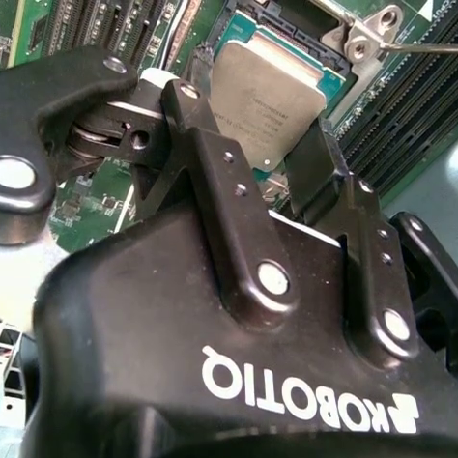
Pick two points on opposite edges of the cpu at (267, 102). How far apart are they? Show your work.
Real size ≈ 4.0 cm
Opposite edges: (214, 65), (307, 129)
Size in the image = √((307 − 214)² + (129 − 65)²) = 113 px
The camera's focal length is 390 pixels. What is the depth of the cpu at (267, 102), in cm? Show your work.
Depth = focal length × real size ÷ size in the image = 390 × 4.0 ÷ 113 = 13.8 cm
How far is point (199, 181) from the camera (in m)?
0.077
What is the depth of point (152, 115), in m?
0.097
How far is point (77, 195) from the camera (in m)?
0.185
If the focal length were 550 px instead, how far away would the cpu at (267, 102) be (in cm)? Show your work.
Depth = focal length × real size ÷ size in the image = 550 × 4.0 ÷ 113 = 19.5 cm
